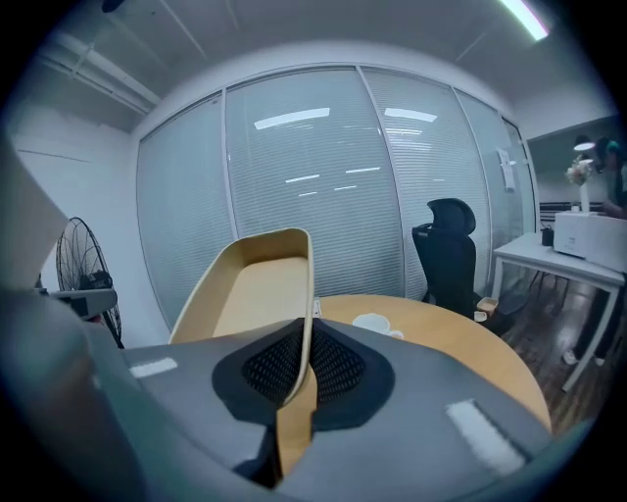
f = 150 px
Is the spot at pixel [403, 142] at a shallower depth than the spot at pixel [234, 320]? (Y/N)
N
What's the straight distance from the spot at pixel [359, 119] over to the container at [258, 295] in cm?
Best guess: 113.5 centimetres.
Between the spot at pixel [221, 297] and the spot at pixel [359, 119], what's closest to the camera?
Pretty sure it's the spot at pixel [221, 297].
